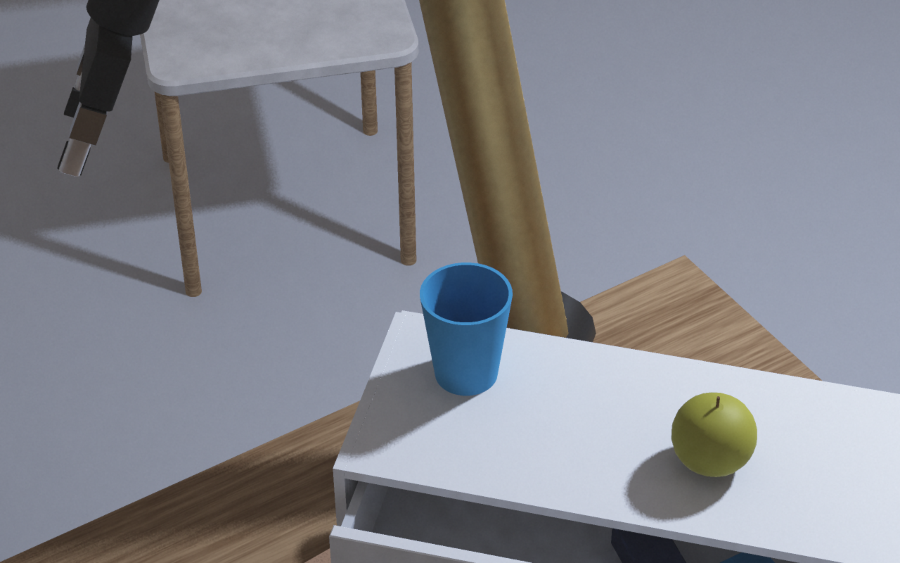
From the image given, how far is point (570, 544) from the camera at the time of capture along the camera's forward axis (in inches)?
64.47

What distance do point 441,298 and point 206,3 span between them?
5.937 feet

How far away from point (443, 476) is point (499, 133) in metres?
0.45

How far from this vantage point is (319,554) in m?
2.05

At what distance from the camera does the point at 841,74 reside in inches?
155.34

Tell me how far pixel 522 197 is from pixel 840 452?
496 mm

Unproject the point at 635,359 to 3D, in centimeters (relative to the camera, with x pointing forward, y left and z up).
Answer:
(167.1, -15.4, -6.5)

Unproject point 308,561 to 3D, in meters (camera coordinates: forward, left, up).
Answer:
(2.039, 0.144, -0.284)

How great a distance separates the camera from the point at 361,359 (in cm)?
336.2

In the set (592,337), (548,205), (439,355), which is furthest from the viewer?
(548,205)

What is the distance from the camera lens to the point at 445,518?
1.66 meters

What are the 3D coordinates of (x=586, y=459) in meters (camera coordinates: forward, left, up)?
(1.587, -0.107, -0.140)

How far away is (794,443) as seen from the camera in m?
1.60

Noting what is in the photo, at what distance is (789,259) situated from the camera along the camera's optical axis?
11.620 feet

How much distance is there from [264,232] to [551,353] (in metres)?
1.98

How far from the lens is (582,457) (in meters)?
1.59

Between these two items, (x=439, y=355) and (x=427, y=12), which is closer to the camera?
(x=439, y=355)

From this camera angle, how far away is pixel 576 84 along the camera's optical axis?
393.0 centimetres

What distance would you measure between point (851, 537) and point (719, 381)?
187 millimetres

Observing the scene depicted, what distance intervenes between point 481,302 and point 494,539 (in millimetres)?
193

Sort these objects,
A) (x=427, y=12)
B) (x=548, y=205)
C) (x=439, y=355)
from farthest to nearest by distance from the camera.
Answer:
(x=548, y=205) > (x=427, y=12) > (x=439, y=355)

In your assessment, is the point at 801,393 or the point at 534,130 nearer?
the point at 801,393
